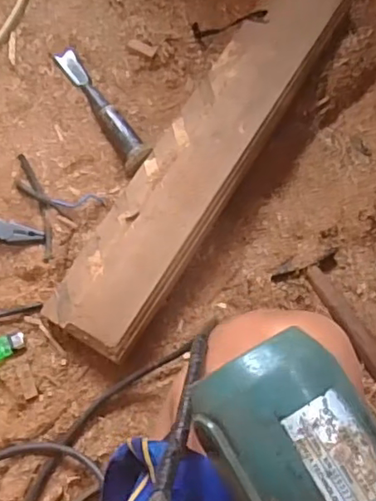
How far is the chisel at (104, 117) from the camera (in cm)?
79.7
